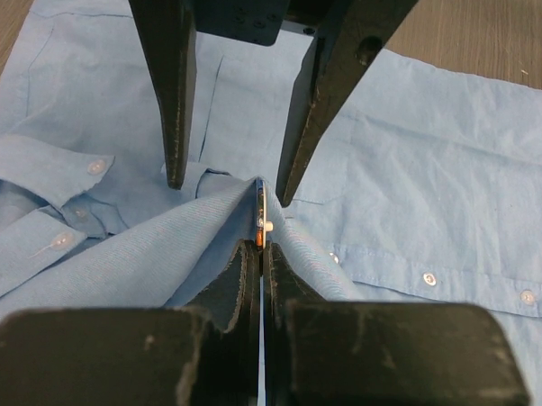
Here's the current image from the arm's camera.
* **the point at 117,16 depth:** 31.5 cm
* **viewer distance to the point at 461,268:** 29.0 cm
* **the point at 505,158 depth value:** 34.0 cm
